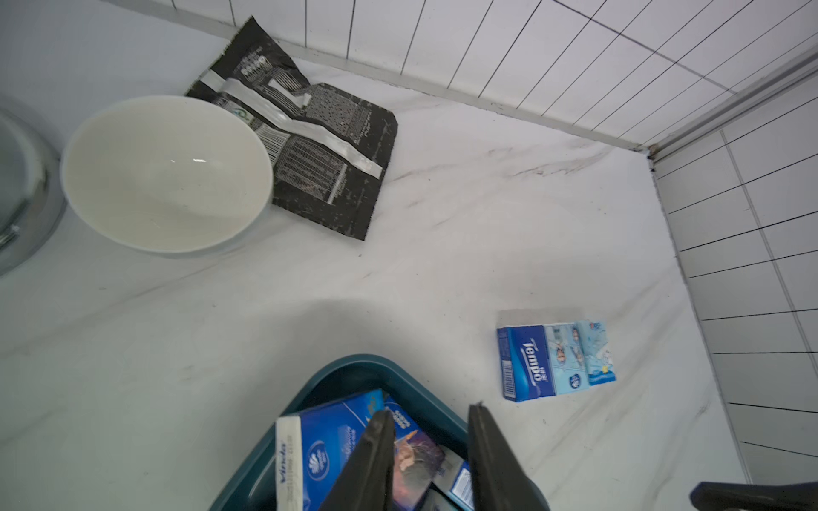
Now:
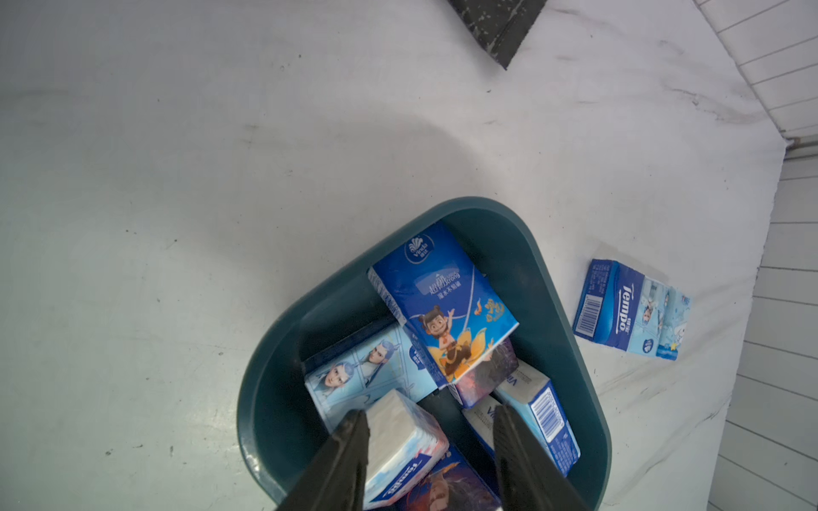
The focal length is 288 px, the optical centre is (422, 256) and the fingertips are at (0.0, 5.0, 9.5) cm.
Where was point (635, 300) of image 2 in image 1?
[541, 350]
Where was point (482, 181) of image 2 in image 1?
[374, 317]
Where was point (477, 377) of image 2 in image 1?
[407, 482]
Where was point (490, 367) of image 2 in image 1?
[416, 469]
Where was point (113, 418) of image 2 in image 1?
out of view
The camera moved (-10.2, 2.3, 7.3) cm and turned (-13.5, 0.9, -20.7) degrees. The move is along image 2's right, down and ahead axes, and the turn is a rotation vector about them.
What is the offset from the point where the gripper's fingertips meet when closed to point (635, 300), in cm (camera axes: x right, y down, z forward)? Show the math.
Same point in image 1: (541, 350)
Lens distortion: small
With the camera's turn undone = (541, 350) rotated by (13.5, -0.9, 20.7) degrees = (502, 312)
Disparity in x = 502 − 635 = -133 px
Pixels from centre = 502 − 422 = 80 px
Depth = (focal length × move right − pixels from centre × move ahead) / disparity = (288 × (-10.2) − 80 × 7.3) / (-133) = (-2937.6 − 584) / (-133) = -3521.6 / (-133) = 26.5 cm
Right of the camera ≈ 19.5 cm
Down from the camera ≈ 3.8 cm
From the fingertips = (right, down, depth) − fingertips = (19.5, 3.8, 26.5) − (0.0, 5.0, 9.5) = (19.5, -1.2, 17.0) cm
Between the fingers? no
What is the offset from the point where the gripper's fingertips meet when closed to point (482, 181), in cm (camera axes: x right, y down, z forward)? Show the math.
Same point in image 1: (374, 317)
Lens distortion: small
With the camera's turn undone = (374, 317) rotated by (13.5, -0.9, 20.7) degrees = (364, 228)
Disparity in x = 364 − 482 = -118 px
Pixels from centre = 364 − 422 = -58 px
Depth = (focal length × move right − pixels from centre × move ahead) / disparity = (288 × (-10.2) − (-58) × 7.3) / (-118) = (-2937.6 − (-423.4)) / (-118) = -2514.2 / (-118) = 21.3 cm
Right of the camera ≈ 4.4 cm
Down from the camera ≈ -5.2 cm
From the fingertips = (right, down, depth) − fingertips = (4.4, -5.2, 21.3) − (0.0, 5.0, 9.5) = (4.4, -10.2, 11.8) cm
Between the fingers? no
